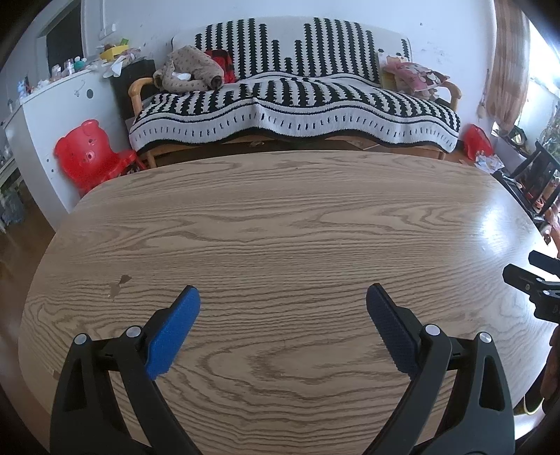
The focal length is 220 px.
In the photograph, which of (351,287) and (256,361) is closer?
(256,361)

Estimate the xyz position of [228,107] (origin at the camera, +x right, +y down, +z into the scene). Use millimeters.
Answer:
(-213, -479, 752)

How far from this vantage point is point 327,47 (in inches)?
38.02

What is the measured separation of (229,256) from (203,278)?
0.134 feet

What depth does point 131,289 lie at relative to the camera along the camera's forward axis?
211mm

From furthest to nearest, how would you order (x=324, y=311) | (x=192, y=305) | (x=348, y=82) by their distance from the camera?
(x=348, y=82), (x=324, y=311), (x=192, y=305)

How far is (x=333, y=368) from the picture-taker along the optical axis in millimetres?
157

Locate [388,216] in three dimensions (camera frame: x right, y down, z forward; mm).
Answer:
(156, -14, 285)

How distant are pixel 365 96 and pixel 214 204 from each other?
822mm

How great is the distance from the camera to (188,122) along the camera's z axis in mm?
771

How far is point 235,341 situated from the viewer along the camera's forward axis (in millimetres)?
178

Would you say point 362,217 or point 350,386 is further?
point 362,217

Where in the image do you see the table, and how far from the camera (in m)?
(280,217), 0.289 m

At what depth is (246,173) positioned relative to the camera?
0.368 m

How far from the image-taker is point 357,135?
2.712 ft

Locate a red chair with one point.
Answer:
(91, 154)

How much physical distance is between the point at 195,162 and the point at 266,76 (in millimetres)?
994

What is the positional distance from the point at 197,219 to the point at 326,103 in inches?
28.77

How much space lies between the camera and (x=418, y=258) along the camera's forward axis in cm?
23.3
